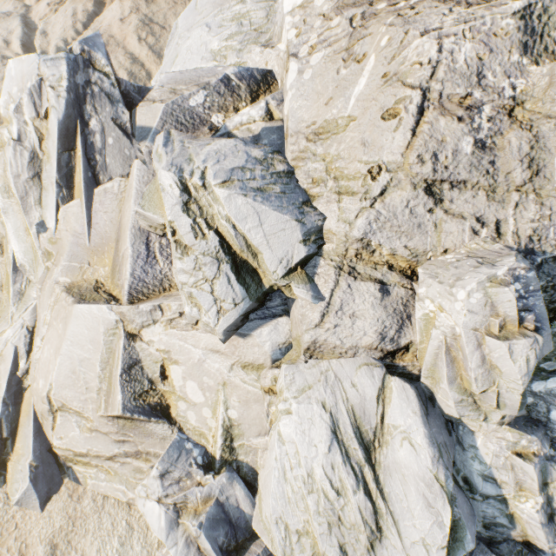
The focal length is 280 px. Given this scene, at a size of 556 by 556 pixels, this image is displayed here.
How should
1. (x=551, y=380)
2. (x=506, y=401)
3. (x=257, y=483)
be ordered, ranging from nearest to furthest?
(x=506, y=401) < (x=551, y=380) < (x=257, y=483)

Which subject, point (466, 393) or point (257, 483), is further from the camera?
point (257, 483)

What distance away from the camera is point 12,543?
390 inches

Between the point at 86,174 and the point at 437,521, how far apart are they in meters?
14.6

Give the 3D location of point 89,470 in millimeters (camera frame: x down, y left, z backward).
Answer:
(7327, 7195, -10586)

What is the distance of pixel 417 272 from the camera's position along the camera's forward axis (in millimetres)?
7438

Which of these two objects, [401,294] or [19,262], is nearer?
[401,294]

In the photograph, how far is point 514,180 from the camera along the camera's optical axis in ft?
22.1

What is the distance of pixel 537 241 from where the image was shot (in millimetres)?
6816

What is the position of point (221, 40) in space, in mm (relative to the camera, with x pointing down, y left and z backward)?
(-10904, 2571, -12758)

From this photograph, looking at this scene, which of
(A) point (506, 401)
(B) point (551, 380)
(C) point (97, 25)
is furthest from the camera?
(C) point (97, 25)

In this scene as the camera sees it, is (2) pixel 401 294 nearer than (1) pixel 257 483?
Yes

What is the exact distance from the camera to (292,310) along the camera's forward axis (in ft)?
27.6

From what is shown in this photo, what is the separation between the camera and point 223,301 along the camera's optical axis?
26.6ft

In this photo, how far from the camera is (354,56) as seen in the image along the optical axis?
7723 mm

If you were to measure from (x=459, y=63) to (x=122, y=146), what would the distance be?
33.8ft

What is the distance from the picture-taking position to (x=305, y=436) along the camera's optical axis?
24.7ft

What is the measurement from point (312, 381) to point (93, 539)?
32.7ft

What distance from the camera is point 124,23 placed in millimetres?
20141

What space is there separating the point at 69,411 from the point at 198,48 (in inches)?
671

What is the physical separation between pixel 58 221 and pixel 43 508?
10.7 meters

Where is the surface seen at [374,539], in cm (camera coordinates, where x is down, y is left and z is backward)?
(638, -236, -677)

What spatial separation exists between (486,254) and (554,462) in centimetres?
518
